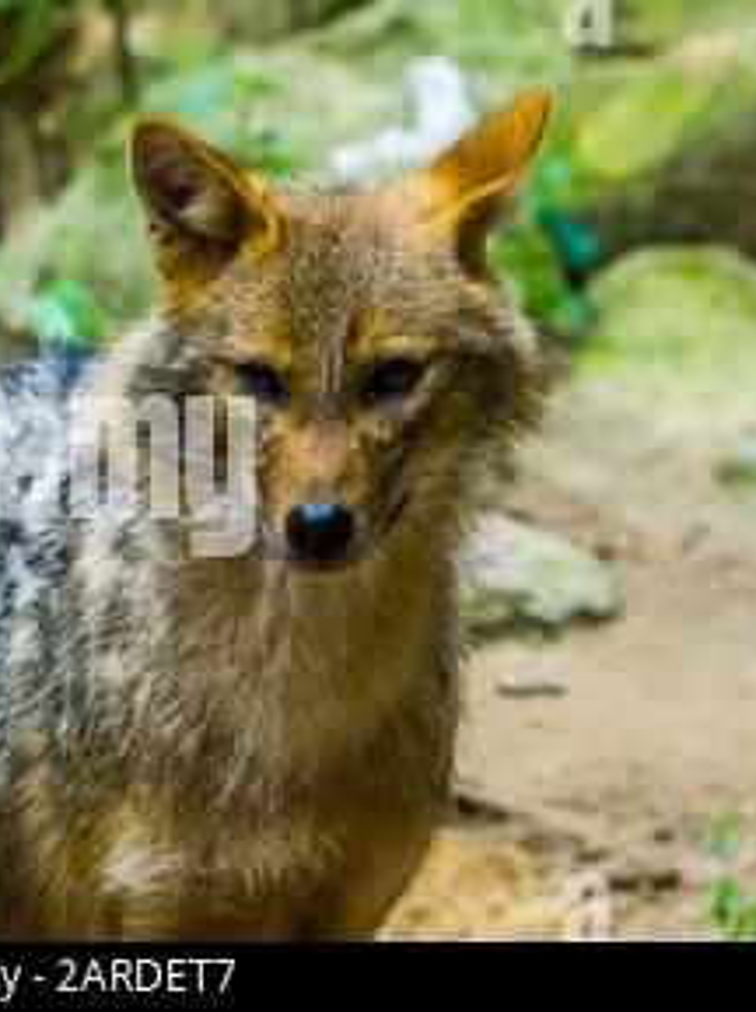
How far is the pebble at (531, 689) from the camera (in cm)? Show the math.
Edges: (495, 688), (567, 688)
True size ~ 23.0 cm
Apparent size = 567 - 495 = 72 px
Focal length ~ 2700 px
Distance = focal length * true size / apparent size = 2700 * 23.0 / 72 = 862.5 cm
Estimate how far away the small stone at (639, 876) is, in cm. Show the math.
Edges: (605, 874), (682, 874)
True size ~ 22.0 cm
Apparent size = 682 - 605 = 77 px
Distance = focal length * true size / apparent size = 2700 * 22.0 / 77 = 771.4 cm
